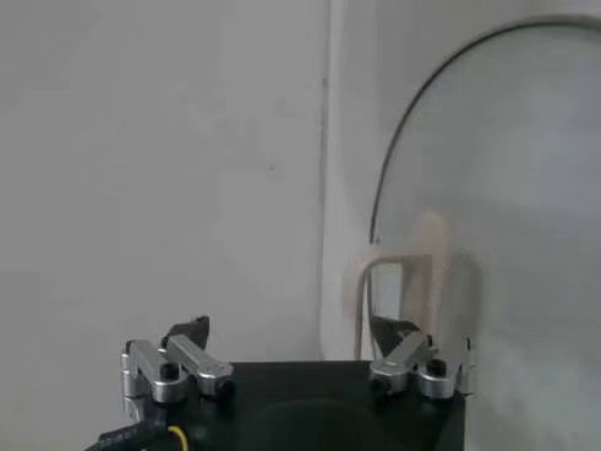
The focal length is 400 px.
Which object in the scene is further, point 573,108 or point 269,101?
point 269,101

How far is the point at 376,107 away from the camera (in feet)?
1.152

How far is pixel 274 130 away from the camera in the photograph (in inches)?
20.34

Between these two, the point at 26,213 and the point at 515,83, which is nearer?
the point at 515,83

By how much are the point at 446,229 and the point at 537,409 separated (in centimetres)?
10.2

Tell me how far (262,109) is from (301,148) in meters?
0.071

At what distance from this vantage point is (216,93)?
1.612 feet

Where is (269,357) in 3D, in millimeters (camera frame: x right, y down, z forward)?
(-46, 192, 585)

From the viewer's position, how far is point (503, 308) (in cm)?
19.8

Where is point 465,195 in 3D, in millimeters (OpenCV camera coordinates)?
(89, -16, 225)

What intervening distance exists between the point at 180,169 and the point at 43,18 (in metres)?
0.226

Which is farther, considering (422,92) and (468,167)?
(422,92)

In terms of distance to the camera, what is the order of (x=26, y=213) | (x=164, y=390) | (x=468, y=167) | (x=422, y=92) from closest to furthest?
(x=164, y=390) → (x=468, y=167) → (x=422, y=92) → (x=26, y=213)

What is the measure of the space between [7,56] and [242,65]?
0.270 meters

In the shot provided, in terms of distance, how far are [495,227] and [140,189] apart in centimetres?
42.1

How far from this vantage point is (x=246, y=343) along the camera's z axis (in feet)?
1.881

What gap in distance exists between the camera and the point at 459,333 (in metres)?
0.238

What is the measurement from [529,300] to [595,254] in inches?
1.50

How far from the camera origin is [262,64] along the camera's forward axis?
0.496 m

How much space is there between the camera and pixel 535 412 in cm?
18.0

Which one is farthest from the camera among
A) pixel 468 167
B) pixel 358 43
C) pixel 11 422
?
pixel 11 422

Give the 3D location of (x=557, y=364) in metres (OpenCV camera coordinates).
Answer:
(0.103, 0.056, 0.168)

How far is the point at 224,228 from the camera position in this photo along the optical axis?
20.88 inches
